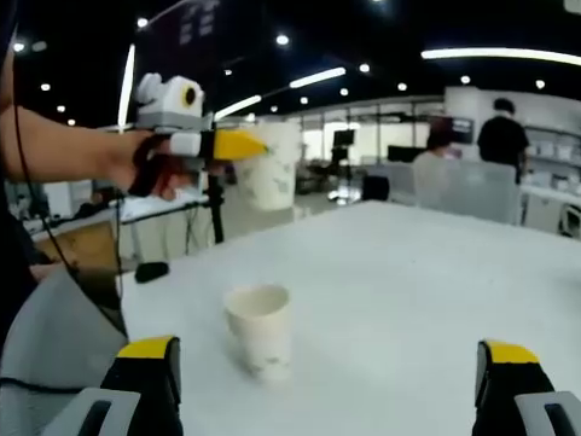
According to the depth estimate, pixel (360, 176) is 529 centimetres from the camera.
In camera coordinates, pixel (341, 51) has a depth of 351 centimetres.
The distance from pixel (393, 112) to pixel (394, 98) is 36 centimetres.
